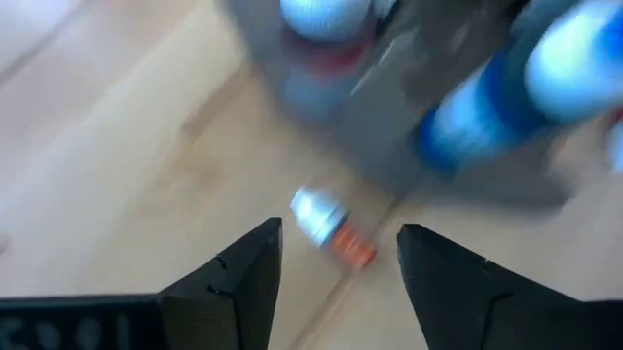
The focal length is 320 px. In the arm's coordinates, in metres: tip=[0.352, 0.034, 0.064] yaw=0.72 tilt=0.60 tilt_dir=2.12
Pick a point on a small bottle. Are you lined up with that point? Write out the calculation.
Small bottle: at (321, 214)
Going straight down, the gripper lands at: (321, 241)
Gap right in the image ≈ 0.000 m
Gap up in the image ≈ 0.014 m
Image right, in the arm's axes = (cos(yaw), sin(yaw)) = (cos(0.72), sin(0.72)) = (0.752, 0.659)
Image up, in the arm's axes = (-sin(yaw), cos(yaw)) = (-0.659, 0.752)
Move = gap right × image right + gap up × image up = 0.000 × (0.752, 0.659) + 0.014 × (-0.659, 0.752) = (-0.009, 0.011) m
Goal = tip + move = (0.352, 0.034) + (-0.009, 0.011) = (0.343, 0.045) m
Distance to move = √((-0.009)² + 0.011²) = 0.014 m
Lined up (within 0.02 m)? 0.014 < 0.02, so yes
